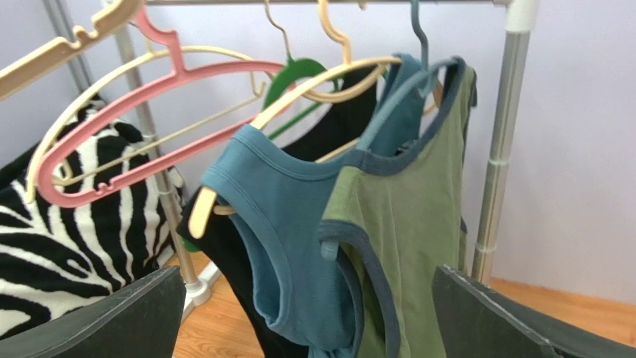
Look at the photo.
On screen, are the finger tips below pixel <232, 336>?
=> No.
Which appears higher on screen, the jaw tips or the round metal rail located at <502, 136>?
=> The round metal rail located at <502, 136> is higher in the photo.
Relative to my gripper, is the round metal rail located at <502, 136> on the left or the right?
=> It's right for the round metal rail located at <502, 136>.
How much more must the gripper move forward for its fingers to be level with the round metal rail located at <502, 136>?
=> Roughly 26.5 cm ahead of the tips.
